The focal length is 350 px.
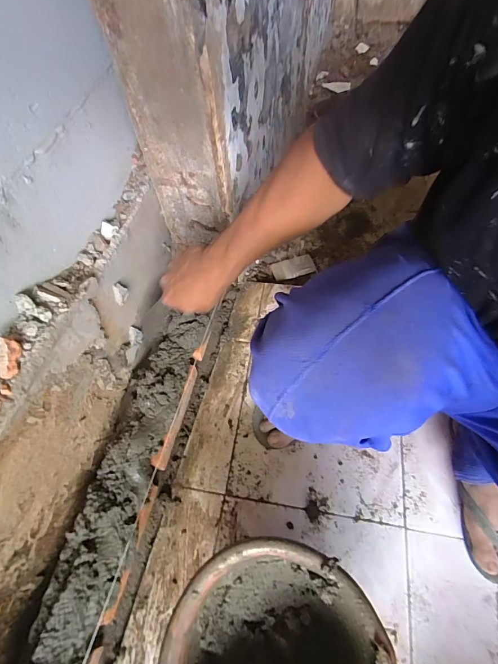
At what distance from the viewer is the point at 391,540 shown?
1.826 ft

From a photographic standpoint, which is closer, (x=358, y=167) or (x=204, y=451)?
(x=358, y=167)

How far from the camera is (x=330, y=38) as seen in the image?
1.578m

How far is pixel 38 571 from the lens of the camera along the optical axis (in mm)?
499

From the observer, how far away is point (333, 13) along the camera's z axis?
155.0 cm

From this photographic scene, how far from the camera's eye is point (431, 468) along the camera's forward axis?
60.3 cm

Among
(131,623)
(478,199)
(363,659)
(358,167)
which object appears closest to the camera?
(478,199)

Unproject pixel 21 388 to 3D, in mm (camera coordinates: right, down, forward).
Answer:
(-254, 64, 391)

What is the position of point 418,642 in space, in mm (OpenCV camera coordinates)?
(240, 441, 491)

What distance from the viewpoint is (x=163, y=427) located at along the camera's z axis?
1.941 feet

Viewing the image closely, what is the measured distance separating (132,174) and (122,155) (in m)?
0.031

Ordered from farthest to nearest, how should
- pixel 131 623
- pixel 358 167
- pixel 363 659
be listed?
pixel 131 623 > pixel 363 659 > pixel 358 167

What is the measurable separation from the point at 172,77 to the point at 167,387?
17.98 inches

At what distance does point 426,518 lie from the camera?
569mm

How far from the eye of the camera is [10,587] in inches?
17.91

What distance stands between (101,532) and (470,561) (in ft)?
1.844

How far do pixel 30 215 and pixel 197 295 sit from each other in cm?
22.0

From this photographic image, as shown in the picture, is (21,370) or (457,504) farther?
(457,504)

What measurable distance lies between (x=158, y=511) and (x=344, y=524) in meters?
0.315

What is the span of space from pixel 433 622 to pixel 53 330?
2.170 ft

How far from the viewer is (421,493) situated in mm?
587

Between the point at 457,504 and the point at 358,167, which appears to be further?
the point at 457,504

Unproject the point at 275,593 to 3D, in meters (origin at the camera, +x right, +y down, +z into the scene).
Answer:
(0.037, 0.365, 0.485)
